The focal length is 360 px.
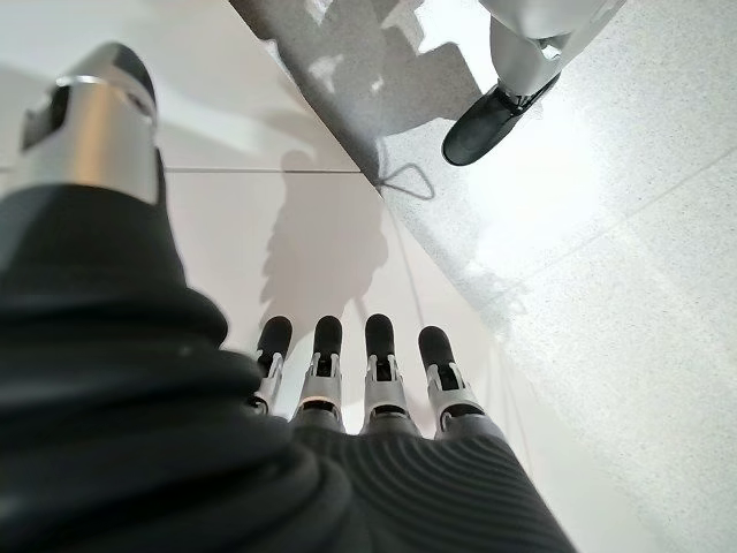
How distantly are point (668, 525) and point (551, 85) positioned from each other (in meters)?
0.70

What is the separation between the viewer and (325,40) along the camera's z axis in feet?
1.94

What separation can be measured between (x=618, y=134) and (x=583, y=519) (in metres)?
0.48

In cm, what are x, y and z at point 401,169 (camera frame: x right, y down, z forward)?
(9.2, -14.1, 59.5)

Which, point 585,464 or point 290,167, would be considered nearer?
point 290,167

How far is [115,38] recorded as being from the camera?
20.7cm

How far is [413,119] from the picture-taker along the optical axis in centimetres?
57.8

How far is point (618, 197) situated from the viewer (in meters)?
0.53

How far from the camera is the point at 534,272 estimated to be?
575 millimetres

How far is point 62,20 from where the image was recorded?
0.18 meters

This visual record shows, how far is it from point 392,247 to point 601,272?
368 mm

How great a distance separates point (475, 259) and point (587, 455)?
0.32m

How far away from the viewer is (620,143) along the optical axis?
1.704ft

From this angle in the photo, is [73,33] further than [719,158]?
No

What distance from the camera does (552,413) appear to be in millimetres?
503

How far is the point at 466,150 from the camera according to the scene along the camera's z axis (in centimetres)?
53.9

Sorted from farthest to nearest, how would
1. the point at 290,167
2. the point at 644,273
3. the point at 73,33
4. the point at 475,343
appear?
the point at 644,273 > the point at 475,343 > the point at 290,167 > the point at 73,33

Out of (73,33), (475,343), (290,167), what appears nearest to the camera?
(73,33)

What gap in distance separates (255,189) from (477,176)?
0.44 meters

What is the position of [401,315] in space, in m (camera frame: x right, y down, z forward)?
(0.045, 0.048, 0.288)

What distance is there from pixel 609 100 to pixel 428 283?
1.225 feet

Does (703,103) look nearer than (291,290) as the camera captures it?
No

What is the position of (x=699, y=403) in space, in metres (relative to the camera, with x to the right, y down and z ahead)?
(0.525, 0.221, 0.549)
